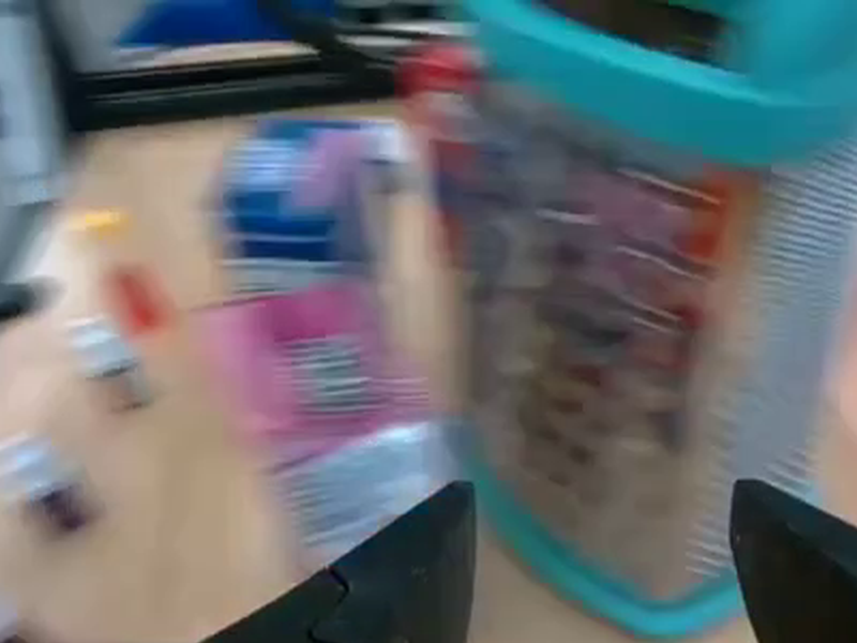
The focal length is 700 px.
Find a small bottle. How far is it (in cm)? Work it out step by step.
Location: (110, 363)
Edges: (88, 319), (133, 409)
Size in pixels = √((133 - 88)² + (409 - 319)²) = 101 px
True size ≈ 4.8 cm
Distance from the camera = focal length × true size / size in pixels = 700 × 4.8 / 101 = 33.3 cm
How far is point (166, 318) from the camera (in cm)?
38.4
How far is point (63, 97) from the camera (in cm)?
51.9
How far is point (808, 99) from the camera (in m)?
0.142
